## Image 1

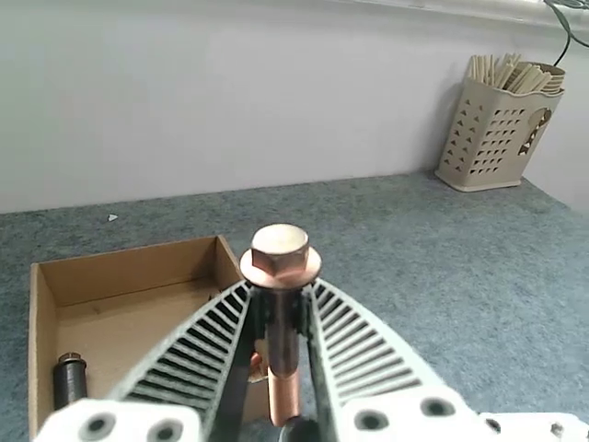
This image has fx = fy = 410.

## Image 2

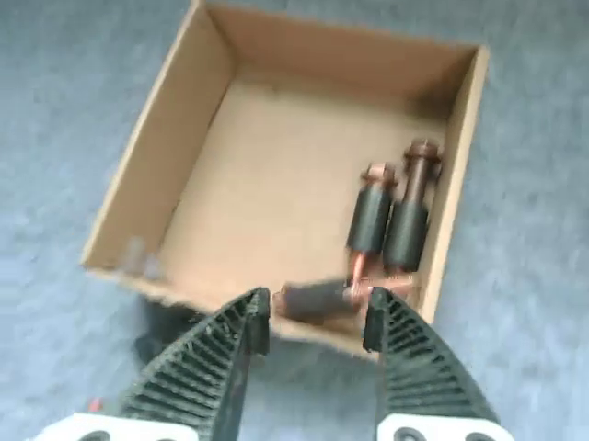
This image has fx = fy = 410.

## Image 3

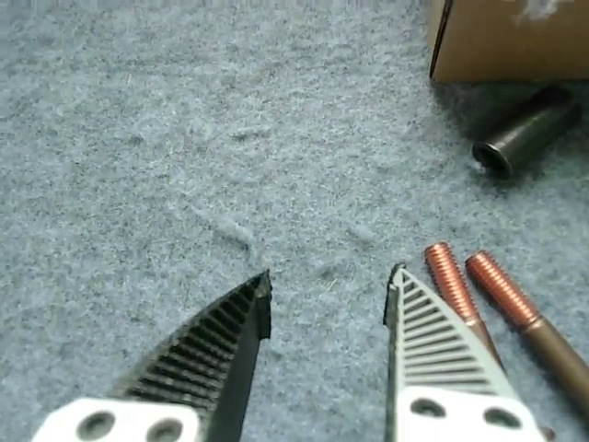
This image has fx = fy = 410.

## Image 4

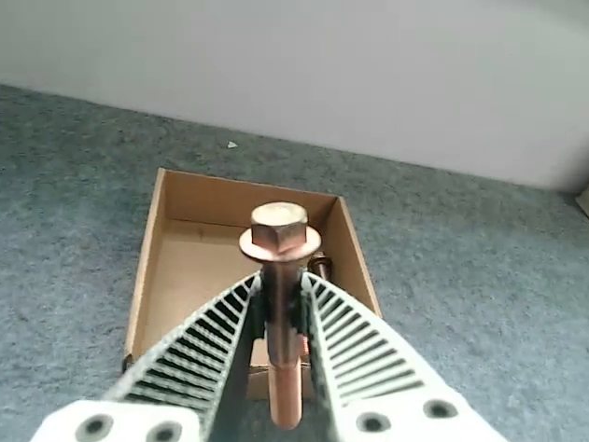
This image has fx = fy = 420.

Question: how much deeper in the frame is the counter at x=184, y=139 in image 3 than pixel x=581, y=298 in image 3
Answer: approximately 4.6cm

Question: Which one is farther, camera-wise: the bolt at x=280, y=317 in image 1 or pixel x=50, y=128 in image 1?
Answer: pixel x=50, y=128 in image 1

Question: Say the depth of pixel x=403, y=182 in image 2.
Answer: approximately 23.0cm

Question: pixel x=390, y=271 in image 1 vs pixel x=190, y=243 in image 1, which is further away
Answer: pixel x=390, y=271 in image 1

